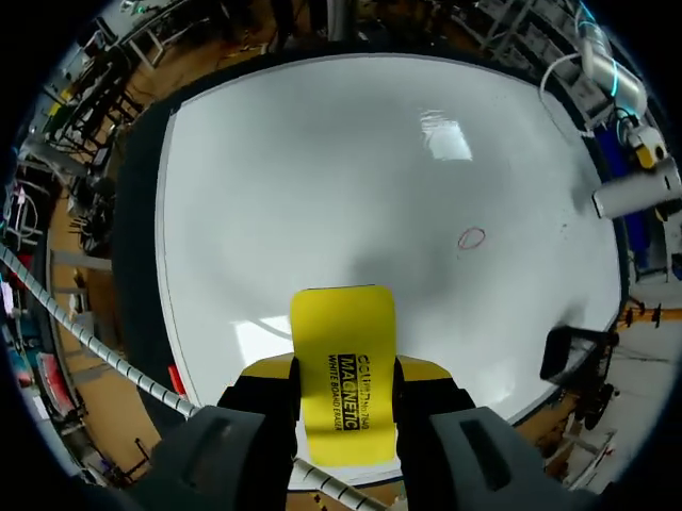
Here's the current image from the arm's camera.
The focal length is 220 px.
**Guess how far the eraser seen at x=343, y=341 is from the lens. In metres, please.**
I'd say 0.094 meters.

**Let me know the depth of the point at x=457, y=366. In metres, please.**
About 0.200 meters from the camera.

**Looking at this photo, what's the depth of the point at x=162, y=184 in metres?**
Maybe 0.209 meters.

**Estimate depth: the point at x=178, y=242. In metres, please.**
Somewhere near 0.202 meters.

